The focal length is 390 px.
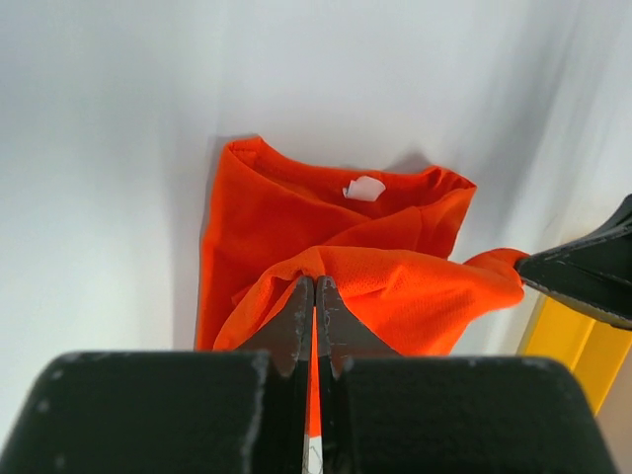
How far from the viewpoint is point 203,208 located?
20.5cm

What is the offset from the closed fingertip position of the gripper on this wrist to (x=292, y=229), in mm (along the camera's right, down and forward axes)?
(-14, -21, 86)

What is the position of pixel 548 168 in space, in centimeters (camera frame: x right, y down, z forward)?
(24.3, -7.0, 40.4)

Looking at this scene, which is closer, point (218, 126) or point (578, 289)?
point (218, 126)

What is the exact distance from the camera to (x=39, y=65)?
0.490ft

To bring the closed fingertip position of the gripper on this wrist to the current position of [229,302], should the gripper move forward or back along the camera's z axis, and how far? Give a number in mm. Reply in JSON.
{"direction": "forward", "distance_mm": 74}

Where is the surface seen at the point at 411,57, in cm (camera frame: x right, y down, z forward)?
(6.0, -11.5, 24.8)

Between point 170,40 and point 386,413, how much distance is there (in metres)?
0.184

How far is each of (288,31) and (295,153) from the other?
0.063 metres

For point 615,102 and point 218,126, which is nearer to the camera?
point 218,126

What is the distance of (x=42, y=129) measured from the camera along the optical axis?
0.156 meters

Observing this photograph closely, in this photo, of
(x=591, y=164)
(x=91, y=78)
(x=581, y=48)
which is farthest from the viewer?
(x=591, y=164)

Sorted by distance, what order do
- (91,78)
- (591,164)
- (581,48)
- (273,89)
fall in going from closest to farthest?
(91,78)
(273,89)
(581,48)
(591,164)

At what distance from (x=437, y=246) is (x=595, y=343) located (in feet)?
1.866

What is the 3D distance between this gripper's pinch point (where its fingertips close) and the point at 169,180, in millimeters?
94

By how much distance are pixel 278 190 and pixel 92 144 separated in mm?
94

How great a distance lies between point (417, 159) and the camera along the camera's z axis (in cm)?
28.4

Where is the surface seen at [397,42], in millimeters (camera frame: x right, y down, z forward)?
(49, -119, 238)

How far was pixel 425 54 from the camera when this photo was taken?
254 millimetres

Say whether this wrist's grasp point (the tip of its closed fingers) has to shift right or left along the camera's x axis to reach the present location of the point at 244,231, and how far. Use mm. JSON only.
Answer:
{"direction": "left", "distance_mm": 41}

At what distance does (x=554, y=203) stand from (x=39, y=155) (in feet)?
1.572

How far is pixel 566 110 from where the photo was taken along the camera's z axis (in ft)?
1.255

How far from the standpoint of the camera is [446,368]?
0.033 meters

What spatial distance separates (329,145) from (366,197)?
5.0 centimetres

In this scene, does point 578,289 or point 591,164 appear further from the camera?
point 591,164

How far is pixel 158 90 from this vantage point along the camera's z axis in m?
0.173

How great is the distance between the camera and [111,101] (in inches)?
6.53
